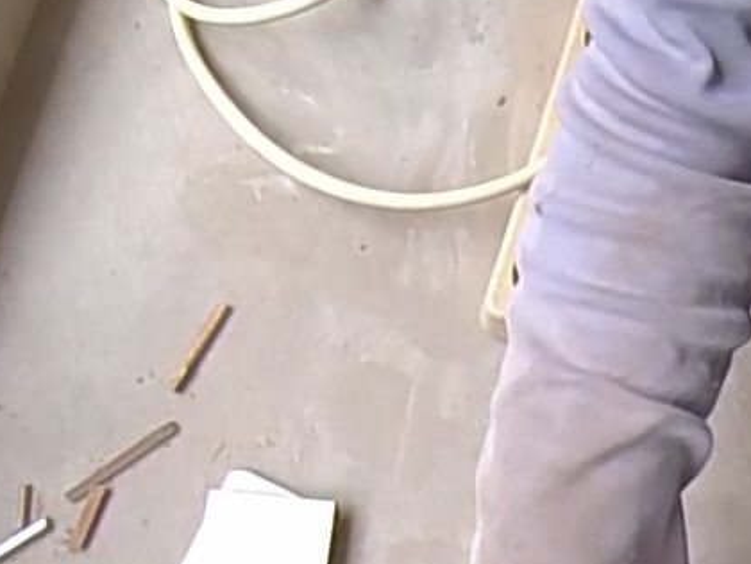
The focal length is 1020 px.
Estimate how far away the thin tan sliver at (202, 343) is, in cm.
50.6
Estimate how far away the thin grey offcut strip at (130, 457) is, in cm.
48.5
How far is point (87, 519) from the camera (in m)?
0.477
